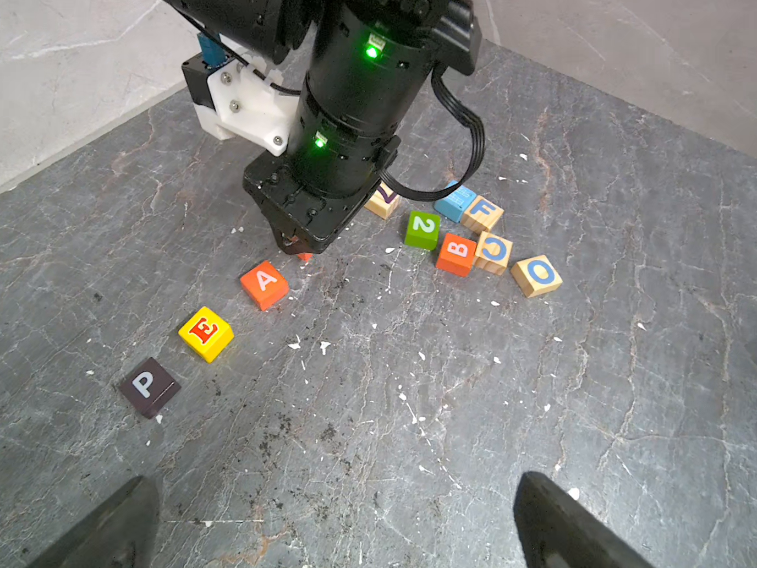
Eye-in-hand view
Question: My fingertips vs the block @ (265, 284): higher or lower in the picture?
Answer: The fingertips are lower in the picture.

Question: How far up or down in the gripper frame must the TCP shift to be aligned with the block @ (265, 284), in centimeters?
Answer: You'd move 4.9 cm down.

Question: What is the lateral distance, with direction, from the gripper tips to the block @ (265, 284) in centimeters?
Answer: About 6.0 cm to the left.

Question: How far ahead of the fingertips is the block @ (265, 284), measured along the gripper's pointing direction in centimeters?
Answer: About 22.1 cm along the axis.

